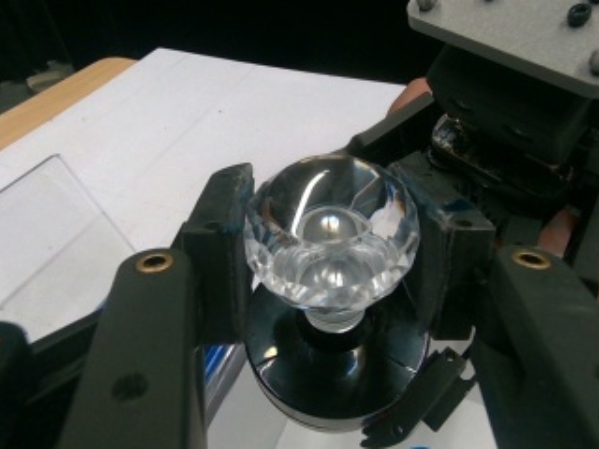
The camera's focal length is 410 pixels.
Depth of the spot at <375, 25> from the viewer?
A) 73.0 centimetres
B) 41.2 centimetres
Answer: A
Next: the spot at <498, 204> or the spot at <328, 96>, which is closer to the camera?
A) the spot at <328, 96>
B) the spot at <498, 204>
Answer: B
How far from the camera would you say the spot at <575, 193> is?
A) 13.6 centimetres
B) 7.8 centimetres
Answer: A
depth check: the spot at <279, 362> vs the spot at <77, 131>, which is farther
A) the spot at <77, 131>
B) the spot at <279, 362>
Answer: A
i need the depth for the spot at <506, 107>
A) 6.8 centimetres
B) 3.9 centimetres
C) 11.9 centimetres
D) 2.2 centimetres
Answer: C
